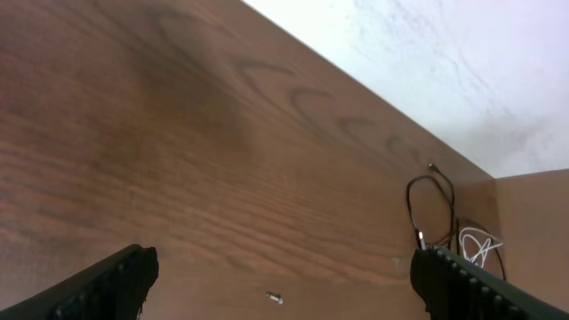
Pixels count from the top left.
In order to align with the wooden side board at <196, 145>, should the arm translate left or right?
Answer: left
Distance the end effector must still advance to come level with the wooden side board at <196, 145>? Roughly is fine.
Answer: roughly 22 cm
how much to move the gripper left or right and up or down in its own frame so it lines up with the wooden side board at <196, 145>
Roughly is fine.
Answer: 10 cm left, 5 cm down
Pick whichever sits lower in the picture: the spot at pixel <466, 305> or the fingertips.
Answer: the spot at pixel <466, 305>
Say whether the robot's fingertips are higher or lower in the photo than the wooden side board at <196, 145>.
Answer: lower
